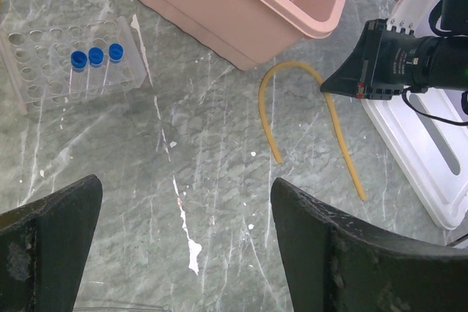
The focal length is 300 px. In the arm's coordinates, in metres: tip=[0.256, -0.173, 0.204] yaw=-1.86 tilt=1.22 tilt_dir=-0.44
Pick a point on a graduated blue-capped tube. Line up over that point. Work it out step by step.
Graduated blue-capped tube: at (115, 48)
Where the gripper would land: (121, 212)
Error right in the picture ≈ -0.032 m
Error up in the picture ≈ 0.138 m
Picture right, in the arm's axes = (cos(yaw), sin(yaw)) = (cos(-1.86), sin(-1.86)) = (-0.285, -0.958)
Picture up, in the arm's axes = (-sin(yaw), cos(yaw)) = (0.958, -0.285)
Move = error right × picture right + error up × picture up = -0.032 × (-0.285, -0.958) + 0.138 × (0.958, -0.285) = (0.141, -0.009) m
New position = tip + move = (0.256, -0.173) + (0.141, -0.009) = (0.397, -0.182) m
Length of the move = √(0.141² + (-0.009)²) = 0.141 m
Already lined up (within 0.02 m)? 0.141 ≥ 0.02, so no
